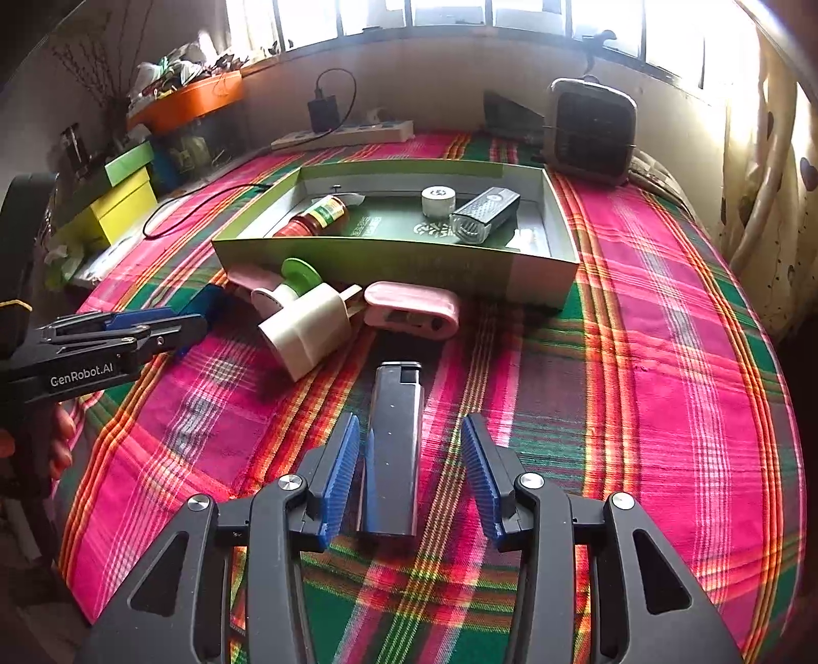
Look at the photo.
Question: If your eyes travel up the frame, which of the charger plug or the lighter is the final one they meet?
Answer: The charger plug

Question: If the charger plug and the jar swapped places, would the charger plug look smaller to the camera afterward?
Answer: Yes

